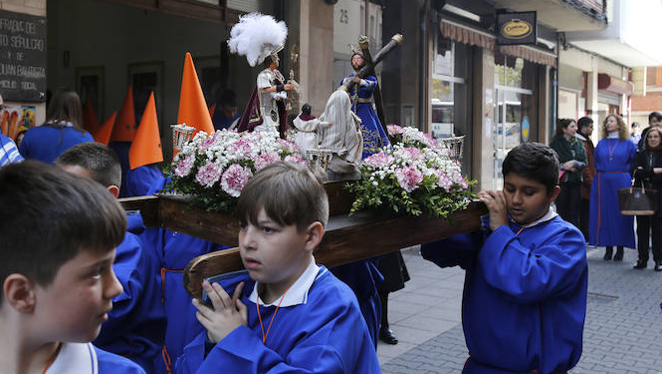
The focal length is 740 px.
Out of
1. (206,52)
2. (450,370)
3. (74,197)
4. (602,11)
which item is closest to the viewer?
(74,197)

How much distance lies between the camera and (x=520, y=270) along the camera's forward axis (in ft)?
9.11

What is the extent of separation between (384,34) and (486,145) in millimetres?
4460

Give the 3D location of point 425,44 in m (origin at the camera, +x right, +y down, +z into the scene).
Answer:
(1.67, -2.52, 13.14)

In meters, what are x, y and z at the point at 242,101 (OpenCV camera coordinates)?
(-1.20, -1.16, 10.09)

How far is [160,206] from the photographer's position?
10.5 feet

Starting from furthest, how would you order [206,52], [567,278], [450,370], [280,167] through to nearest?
1. [206,52]
2. [450,370]
3. [567,278]
4. [280,167]

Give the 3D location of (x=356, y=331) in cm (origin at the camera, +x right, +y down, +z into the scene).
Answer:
(7, 41, 211)

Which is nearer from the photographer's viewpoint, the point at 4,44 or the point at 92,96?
the point at 4,44

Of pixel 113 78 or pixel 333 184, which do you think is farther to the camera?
pixel 113 78

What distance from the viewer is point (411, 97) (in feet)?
43.4

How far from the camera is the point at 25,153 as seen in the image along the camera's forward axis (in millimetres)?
5758

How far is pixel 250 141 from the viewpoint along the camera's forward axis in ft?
10.4

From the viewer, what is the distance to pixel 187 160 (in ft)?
10.1

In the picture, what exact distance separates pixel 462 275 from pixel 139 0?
206 inches

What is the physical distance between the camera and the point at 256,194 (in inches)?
83.5

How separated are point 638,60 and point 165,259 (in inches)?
1000

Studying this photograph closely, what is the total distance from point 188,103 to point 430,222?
1.83 meters

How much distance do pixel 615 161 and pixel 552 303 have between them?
872 centimetres

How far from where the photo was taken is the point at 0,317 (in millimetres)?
1410

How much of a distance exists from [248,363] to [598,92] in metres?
26.3

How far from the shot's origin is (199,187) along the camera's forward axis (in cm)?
301

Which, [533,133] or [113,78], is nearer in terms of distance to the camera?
[113,78]
